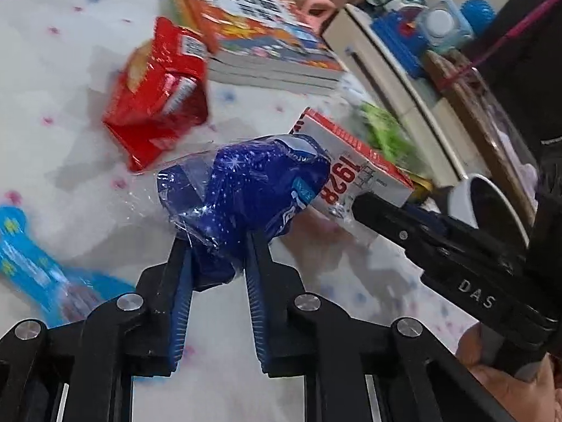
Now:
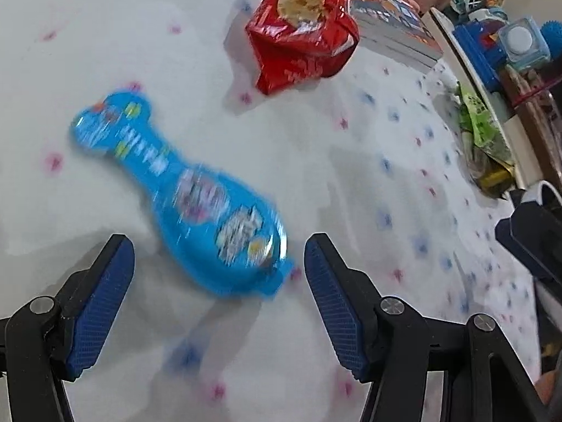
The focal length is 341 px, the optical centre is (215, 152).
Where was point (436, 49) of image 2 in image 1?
[336, 69]
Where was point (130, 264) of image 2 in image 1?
hidden
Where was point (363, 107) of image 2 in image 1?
hidden
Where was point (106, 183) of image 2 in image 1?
[1, 298]
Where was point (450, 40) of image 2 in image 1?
[367, 34]
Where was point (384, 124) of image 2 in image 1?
hidden
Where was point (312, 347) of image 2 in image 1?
[216, 412]
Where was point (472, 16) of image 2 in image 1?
[389, 6]
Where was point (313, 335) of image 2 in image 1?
[215, 401]
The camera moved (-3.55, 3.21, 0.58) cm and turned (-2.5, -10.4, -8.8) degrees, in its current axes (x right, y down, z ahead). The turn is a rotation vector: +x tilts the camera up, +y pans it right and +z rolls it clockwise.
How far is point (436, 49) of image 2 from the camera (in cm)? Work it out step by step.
Same point in image 1: (336, 69)
Lens distortion: too large to triangulate
Depth by eye ≈ 27.7 cm
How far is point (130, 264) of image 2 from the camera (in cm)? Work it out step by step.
Same point in image 1: hidden, so can't triangulate
Depth by eye ≈ 11.2 cm
